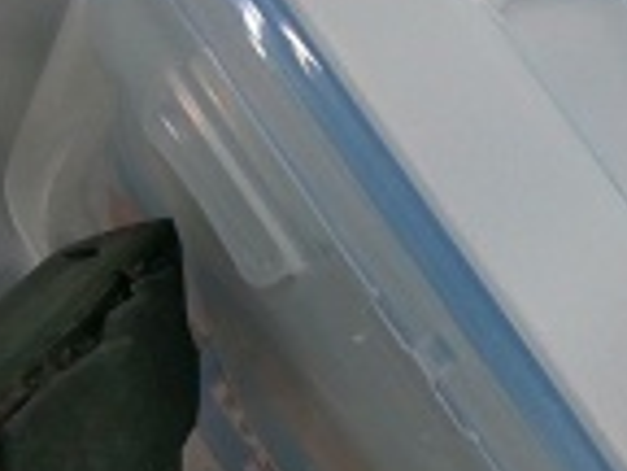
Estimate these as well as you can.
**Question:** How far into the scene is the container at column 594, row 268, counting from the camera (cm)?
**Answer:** 8.2 centimeters

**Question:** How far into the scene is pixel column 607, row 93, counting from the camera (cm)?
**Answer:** 9.4 centimeters

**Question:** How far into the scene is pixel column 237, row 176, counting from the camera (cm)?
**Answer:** 7.8 centimeters

